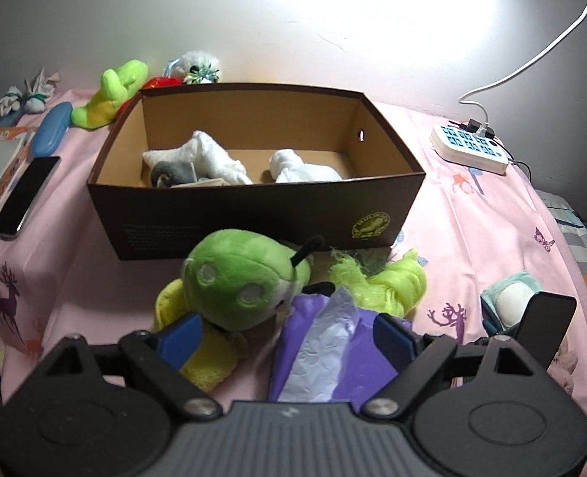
The spot at pixel x=127, y=302 sits 0.283 m from the camera.
From the look of it, the spot at pixel x=452, y=186 is 0.482 m from the camera.
From the lens, the spot at pixel x=170, y=159 is about 0.371 m away.
